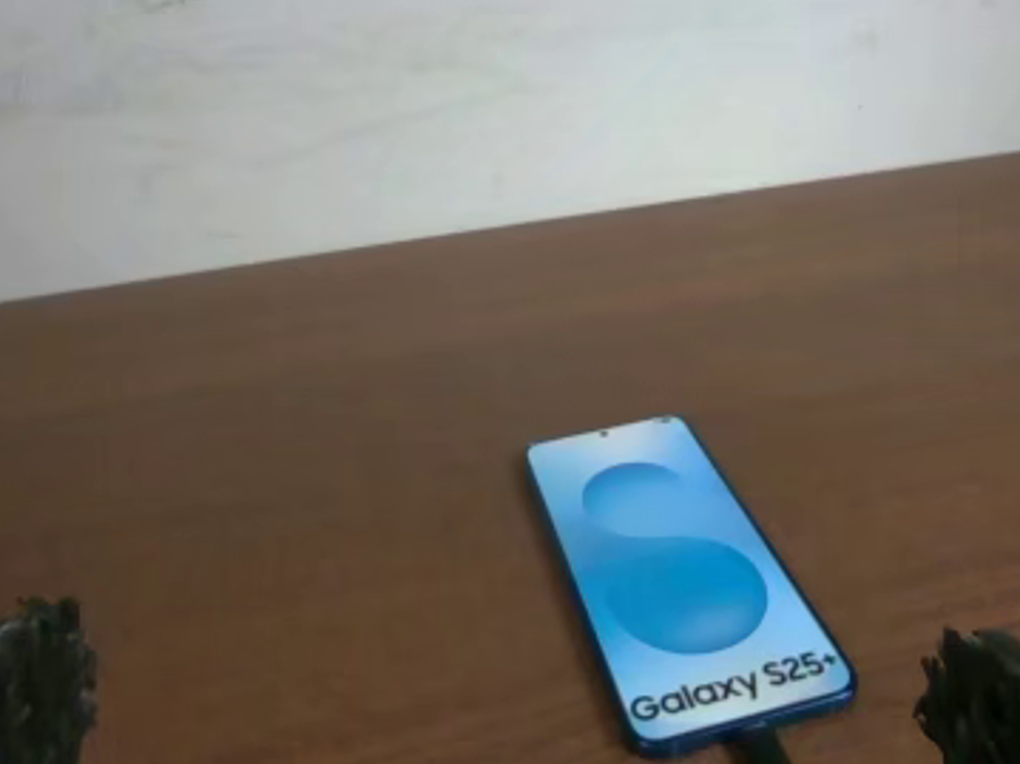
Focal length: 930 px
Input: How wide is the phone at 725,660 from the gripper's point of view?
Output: 2.9 in
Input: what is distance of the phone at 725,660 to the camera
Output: 11.8 in
